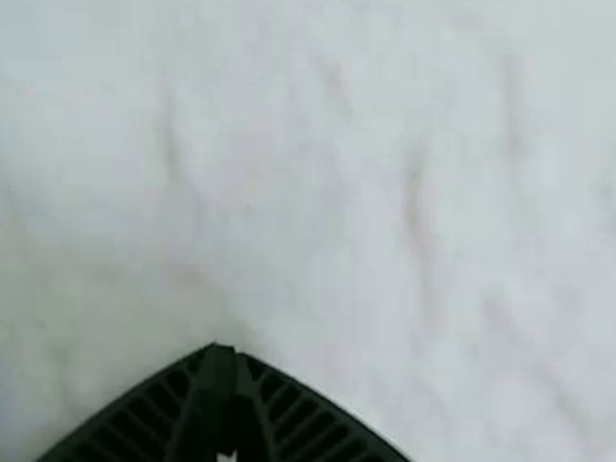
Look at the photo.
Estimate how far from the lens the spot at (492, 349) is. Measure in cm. 12.3 cm
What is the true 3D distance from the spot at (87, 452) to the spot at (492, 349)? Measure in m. 0.066 m
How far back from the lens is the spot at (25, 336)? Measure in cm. 12.2 cm
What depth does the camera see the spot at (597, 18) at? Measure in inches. 4.7 in
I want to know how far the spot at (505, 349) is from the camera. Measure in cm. 12.3 cm
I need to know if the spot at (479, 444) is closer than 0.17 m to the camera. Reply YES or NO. YES
